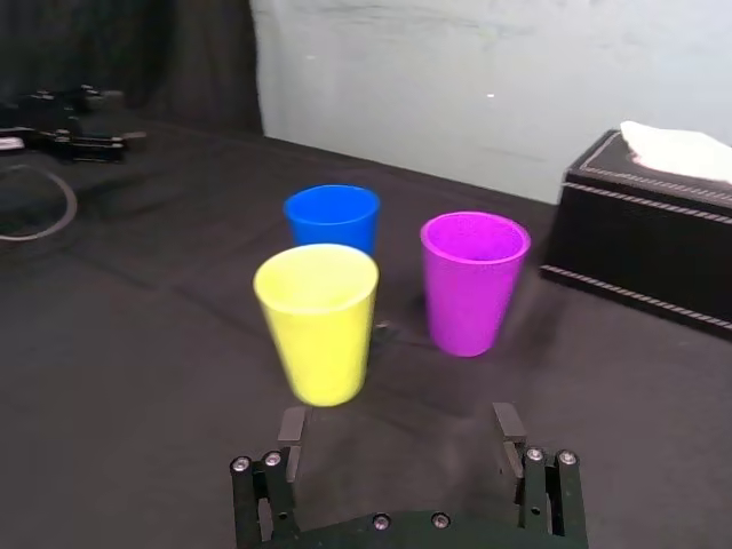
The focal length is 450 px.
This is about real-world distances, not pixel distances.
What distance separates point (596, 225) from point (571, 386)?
12.4cm

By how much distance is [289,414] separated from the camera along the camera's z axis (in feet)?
0.553

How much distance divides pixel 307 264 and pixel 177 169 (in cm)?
42.0

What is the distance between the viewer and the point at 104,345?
12.47 inches

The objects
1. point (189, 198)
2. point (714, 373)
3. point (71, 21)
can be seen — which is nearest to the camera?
point (714, 373)

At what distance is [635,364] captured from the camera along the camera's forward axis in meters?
0.298

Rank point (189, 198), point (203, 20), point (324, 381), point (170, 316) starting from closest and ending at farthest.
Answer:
point (324, 381) → point (170, 316) → point (189, 198) → point (203, 20)

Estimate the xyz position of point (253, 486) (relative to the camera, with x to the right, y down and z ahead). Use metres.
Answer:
(-0.038, 0.067, 0.146)

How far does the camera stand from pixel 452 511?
218mm

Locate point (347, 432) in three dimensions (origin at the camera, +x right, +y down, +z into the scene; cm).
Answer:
(-1.3, 8.6, 25.6)

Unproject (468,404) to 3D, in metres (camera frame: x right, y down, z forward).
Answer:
(0.059, 0.074, 0.272)

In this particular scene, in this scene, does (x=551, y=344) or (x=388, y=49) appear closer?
(x=551, y=344)

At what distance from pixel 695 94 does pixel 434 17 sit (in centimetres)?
40.0

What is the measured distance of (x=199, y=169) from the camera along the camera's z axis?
595 millimetres

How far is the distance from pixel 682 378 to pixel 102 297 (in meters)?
0.429

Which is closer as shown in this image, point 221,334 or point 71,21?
point 221,334

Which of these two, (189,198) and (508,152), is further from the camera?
(508,152)

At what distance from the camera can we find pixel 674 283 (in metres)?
0.318

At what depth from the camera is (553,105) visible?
68.4 cm

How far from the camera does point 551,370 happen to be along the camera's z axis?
29.5 cm

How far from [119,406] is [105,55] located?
776 millimetres

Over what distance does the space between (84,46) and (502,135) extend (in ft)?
2.389

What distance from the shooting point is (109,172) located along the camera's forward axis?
58.9cm
